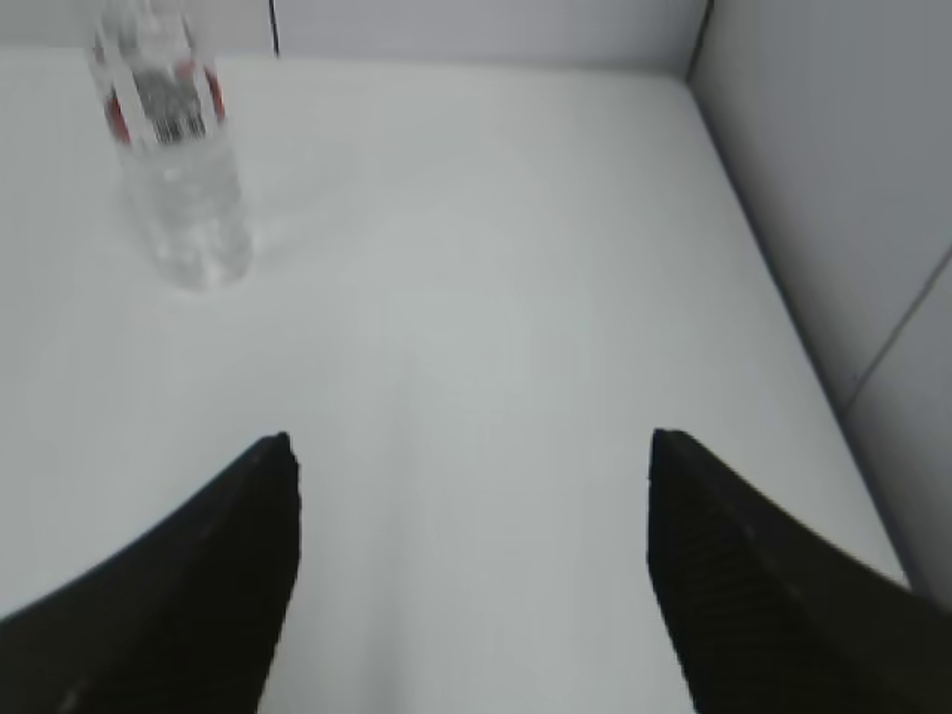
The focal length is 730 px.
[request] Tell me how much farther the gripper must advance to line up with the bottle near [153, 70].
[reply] 29.2 cm
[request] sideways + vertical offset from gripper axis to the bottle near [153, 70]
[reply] left: 15.3 cm, then up: 3.9 cm
